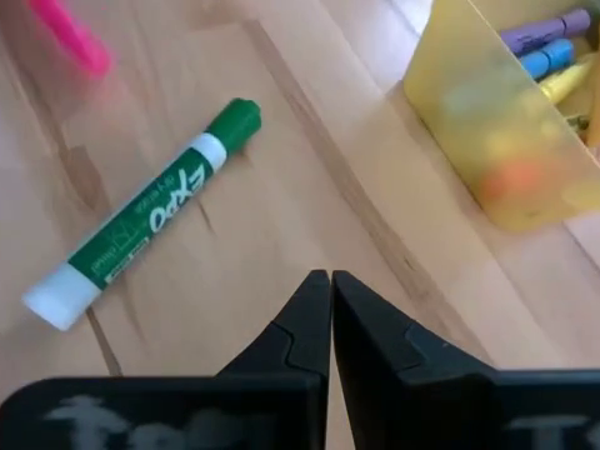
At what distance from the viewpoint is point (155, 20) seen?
0.207m

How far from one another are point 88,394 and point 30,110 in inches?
7.16

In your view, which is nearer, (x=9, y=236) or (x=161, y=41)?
(x=9, y=236)

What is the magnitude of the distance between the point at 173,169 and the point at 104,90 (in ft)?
0.199

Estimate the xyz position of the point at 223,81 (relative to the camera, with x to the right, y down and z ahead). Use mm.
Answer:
(-38, -71, 202)

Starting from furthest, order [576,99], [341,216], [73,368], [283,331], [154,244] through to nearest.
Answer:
[576,99], [341,216], [154,244], [73,368], [283,331]

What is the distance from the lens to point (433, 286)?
0.613 feet

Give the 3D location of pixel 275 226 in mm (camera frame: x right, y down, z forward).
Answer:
(-11, 1, 179)

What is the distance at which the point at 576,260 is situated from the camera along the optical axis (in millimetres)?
213

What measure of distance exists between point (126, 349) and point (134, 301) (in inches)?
0.68

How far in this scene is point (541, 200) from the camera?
179mm

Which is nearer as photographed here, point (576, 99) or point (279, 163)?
point (279, 163)

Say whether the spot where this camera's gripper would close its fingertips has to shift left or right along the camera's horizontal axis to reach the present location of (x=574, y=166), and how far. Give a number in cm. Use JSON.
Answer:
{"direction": "right", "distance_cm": 9.6}

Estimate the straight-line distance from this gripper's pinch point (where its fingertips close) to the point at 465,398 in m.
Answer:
0.068

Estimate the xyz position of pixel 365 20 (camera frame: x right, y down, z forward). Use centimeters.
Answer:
(4.0, -12.4, 24.5)

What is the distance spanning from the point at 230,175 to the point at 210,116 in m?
0.033

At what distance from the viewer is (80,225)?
160 mm

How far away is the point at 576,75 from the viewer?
247mm

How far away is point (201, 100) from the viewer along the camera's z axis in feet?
0.641

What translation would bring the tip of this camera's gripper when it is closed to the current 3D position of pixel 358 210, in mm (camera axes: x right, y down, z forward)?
(17, -24, 83)

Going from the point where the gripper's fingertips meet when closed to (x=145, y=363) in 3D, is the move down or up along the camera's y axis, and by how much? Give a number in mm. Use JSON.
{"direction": "down", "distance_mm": 32}

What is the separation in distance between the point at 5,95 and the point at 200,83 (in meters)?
0.083

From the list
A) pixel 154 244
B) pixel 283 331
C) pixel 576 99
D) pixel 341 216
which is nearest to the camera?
pixel 283 331

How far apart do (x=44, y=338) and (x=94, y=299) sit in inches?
0.79

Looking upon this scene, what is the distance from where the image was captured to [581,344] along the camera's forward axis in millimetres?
193

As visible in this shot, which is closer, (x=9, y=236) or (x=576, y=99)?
(x=9, y=236)

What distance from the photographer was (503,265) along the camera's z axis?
0.200m
